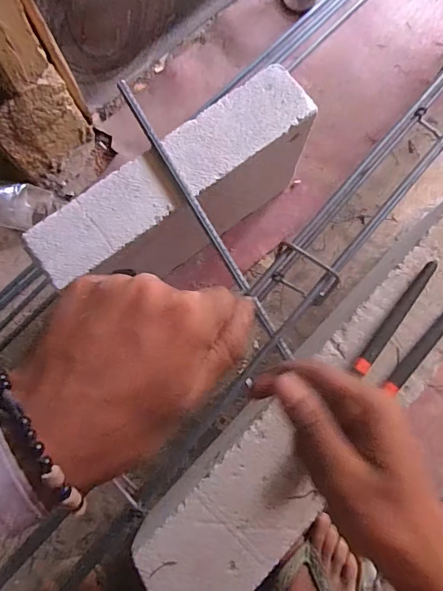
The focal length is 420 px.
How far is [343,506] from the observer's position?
22.9cm

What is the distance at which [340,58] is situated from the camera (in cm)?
70.1

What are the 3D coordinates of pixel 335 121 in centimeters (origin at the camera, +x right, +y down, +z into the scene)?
(18.4, -28.2, 68.9)

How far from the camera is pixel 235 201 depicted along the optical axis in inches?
25.11

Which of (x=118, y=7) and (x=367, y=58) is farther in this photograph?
(x=367, y=58)

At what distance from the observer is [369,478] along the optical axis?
8.76 inches

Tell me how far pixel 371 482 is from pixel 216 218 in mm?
474

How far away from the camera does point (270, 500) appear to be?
0.389 meters

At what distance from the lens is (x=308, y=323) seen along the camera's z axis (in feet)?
2.005

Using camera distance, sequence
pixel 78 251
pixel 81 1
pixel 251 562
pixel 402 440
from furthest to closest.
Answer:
pixel 81 1, pixel 78 251, pixel 251 562, pixel 402 440

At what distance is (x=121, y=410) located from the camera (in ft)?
0.575

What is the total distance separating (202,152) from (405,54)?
19.07 inches

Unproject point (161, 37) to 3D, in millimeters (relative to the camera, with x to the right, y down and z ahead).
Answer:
(-98, -426, 701)

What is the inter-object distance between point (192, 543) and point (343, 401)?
0.237 meters

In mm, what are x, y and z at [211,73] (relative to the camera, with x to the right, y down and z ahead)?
(-16, -362, 693)

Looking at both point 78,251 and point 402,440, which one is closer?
point 402,440

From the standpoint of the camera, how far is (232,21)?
710 millimetres

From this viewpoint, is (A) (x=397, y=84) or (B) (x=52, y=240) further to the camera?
(A) (x=397, y=84)

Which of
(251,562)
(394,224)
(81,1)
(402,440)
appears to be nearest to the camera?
(402,440)

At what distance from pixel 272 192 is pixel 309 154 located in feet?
0.303

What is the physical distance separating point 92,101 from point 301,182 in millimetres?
350

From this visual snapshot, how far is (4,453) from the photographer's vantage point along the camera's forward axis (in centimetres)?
16.2

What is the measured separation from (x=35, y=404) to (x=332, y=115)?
0.668m
